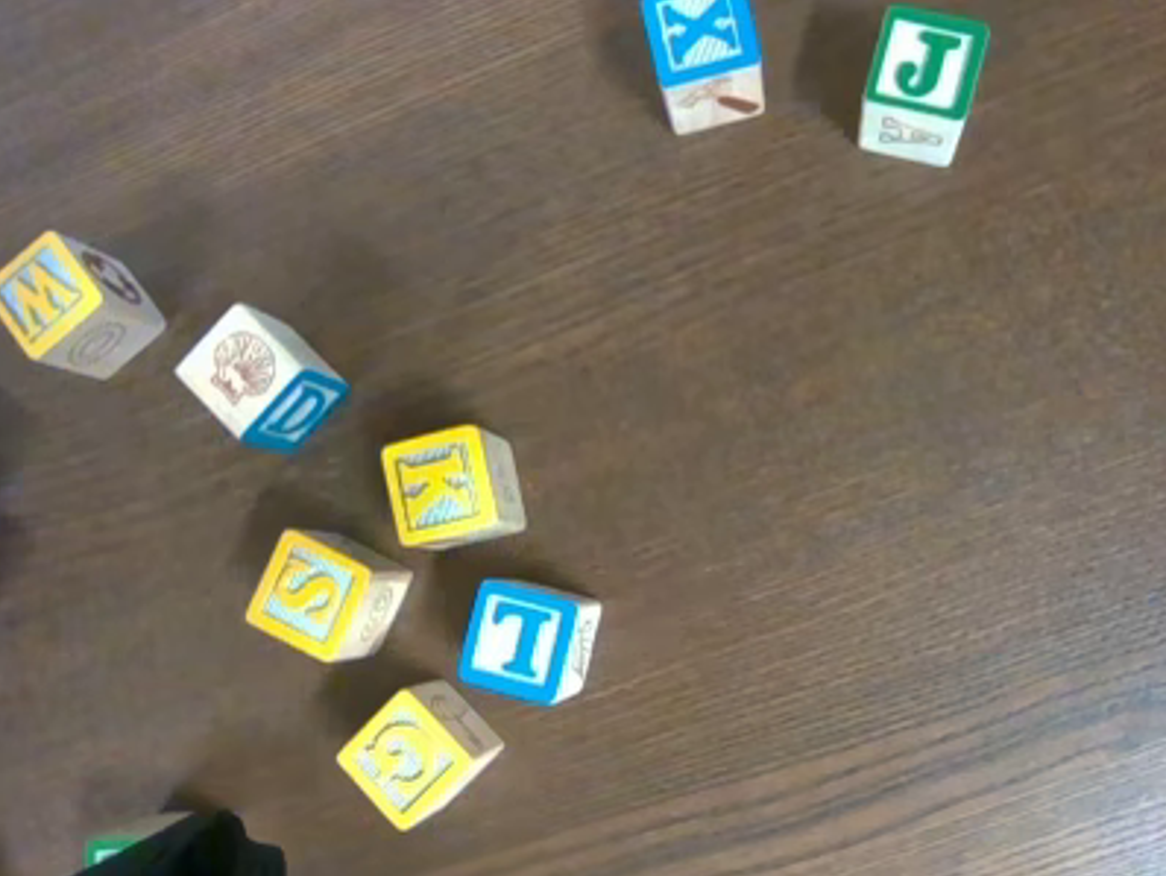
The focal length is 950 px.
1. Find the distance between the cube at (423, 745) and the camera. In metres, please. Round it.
0.27
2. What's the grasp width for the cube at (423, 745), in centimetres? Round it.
4
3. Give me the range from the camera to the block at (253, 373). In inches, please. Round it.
11
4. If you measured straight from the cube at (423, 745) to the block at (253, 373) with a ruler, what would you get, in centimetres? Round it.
12
